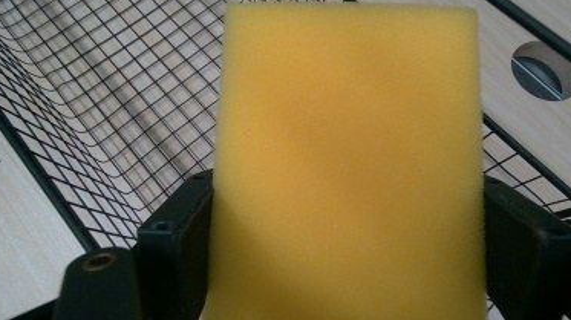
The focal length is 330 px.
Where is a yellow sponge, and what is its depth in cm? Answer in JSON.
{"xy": [346, 236], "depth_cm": 7.7}
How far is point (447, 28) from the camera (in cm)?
8.1
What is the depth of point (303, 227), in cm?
7.7
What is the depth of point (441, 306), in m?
0.076
